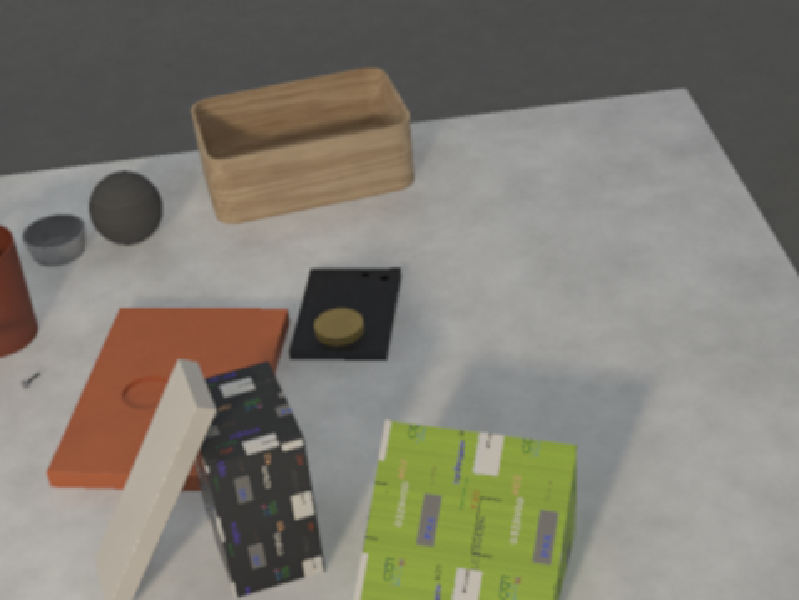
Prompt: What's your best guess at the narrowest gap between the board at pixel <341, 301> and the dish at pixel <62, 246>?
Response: 0.220 meters

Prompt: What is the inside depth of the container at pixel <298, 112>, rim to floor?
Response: 0.065 meters

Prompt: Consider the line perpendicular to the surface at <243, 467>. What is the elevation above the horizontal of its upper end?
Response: 0°

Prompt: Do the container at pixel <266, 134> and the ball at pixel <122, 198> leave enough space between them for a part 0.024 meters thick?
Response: Yes

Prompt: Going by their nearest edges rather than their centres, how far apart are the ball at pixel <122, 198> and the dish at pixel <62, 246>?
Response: 0.008 meters

